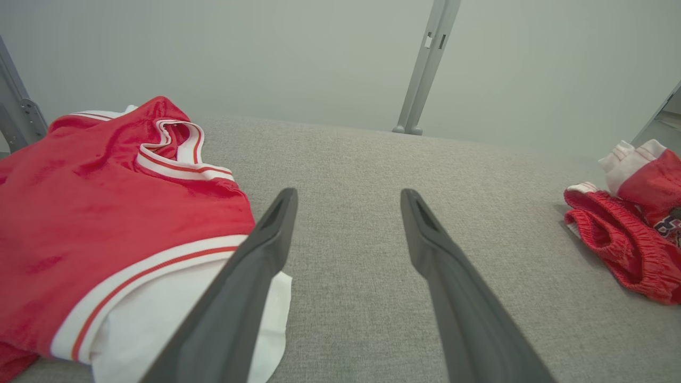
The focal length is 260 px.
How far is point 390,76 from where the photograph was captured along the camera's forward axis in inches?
26.09

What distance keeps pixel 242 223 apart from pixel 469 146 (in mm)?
376

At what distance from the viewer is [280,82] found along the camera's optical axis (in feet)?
2.05

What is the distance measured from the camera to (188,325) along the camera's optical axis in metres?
0.06

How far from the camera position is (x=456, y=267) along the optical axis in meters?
0.07

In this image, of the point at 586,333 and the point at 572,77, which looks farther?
the point at 572,77

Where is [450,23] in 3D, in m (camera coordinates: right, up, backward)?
(0.240, 0.350, -0.555)

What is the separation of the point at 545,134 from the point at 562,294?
2.745 ft

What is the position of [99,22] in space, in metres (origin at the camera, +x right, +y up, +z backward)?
(-0.477, 0.320, -0.483)

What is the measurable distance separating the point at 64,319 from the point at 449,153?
1.355ft

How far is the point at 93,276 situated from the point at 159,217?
5.4cm

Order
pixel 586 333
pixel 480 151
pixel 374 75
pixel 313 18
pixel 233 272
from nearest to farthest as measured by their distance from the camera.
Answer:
pixel 233 272 < pixel 586 333 < pixel 480 151 < pixel 313 18 < pixel 374 75

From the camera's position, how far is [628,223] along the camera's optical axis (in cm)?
23.7

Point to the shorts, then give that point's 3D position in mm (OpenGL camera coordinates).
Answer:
(622, 245), at (267, -59, -231)

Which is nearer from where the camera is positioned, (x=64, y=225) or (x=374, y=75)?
(x=64, y=225)

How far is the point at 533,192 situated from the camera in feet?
1.09

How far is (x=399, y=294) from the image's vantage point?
0.19m

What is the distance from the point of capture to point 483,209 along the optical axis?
0.29 metres
